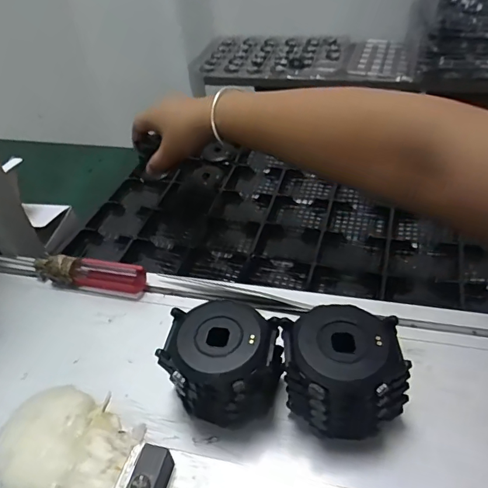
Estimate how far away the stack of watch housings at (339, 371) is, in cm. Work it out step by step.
Edges: (348, 305), (348, 439)
Physical span ~ 6.4 cm
Span in the image = 439 - 305 = 134 px
Focal length ~ 450 px
Depth = focal length * physical span / span in the image = 450 * 6.4 / 134 = 21.5 cm
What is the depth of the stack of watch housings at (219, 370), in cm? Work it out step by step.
Edges: (154, 353), (282, 353)
Physical span ~ 6.5 cm
Span in the image = 282 - 154 = 128 px
Depth = focal length * physical span / span in the image = 450 * 6.5 / 128 = 22.9 cm
